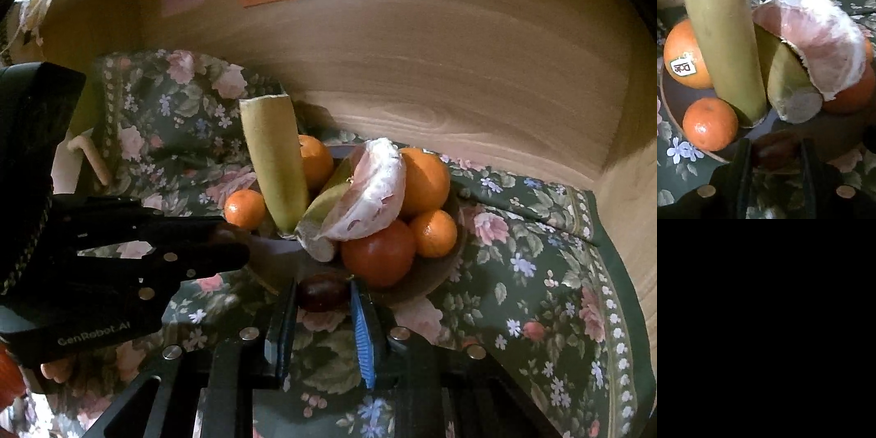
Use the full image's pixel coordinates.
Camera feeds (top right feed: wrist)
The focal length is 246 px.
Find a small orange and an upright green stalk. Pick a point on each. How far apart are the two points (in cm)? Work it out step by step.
Small orange: at (710, 123), depth ≈ 12.8 cm
Upright green stalk: at (725, 41), depth ≈ 11.2 cm
Gap across the image ≈ 4.3 cm
Depth gap = 12.8 − 11.2 = 1.6 cm
Distance = √(gap across the image² + depth gap²) = √(4.3² + 1.6²) = 4.6 cm
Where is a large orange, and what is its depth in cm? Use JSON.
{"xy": [686, 55], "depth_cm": 15.5}
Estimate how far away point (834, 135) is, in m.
0.167
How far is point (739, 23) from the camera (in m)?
0.113
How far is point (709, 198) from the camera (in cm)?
7.3
